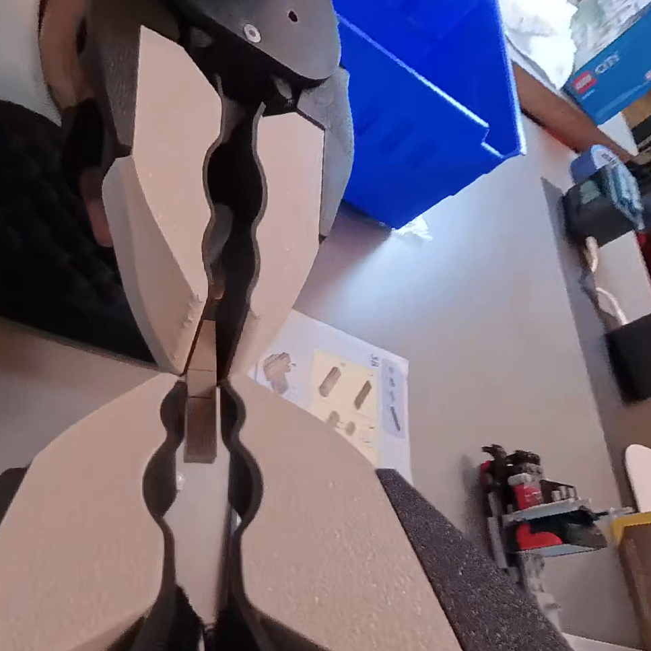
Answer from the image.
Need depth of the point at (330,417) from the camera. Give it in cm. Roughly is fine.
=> Approximately 33 cm.
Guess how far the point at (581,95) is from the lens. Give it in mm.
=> Somewhere near 805 mm.
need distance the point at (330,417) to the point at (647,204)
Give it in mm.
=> Around 545 mm, point to point.
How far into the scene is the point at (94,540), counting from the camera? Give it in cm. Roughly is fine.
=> About 7 cm from the camera.
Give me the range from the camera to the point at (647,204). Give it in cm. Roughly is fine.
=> The point at (647,204) sits about 72 cm away.
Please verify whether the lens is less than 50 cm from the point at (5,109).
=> yes
